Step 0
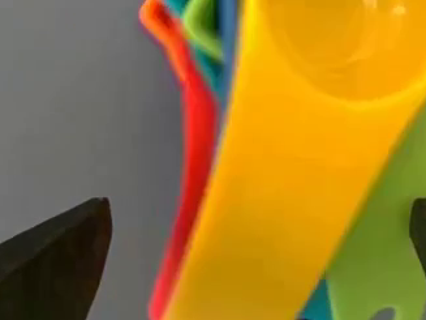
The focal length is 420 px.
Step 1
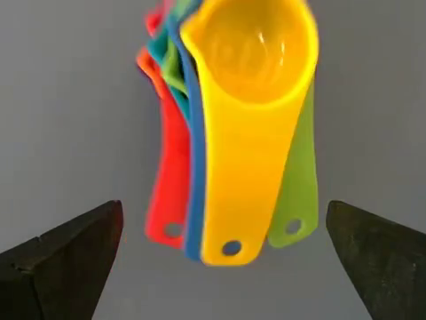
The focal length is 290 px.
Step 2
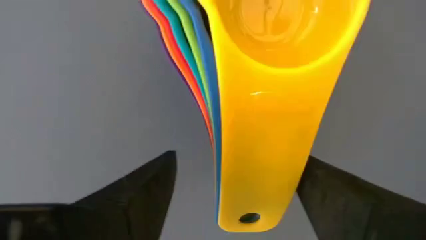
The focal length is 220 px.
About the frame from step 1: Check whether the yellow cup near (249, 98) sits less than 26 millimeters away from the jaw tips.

no

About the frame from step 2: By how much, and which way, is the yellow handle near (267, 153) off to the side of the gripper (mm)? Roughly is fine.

right 9 millimeters

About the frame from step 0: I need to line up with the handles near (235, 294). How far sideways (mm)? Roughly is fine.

left 7 millimeters

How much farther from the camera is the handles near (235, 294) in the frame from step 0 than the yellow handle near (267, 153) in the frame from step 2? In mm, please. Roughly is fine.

31 millimeters

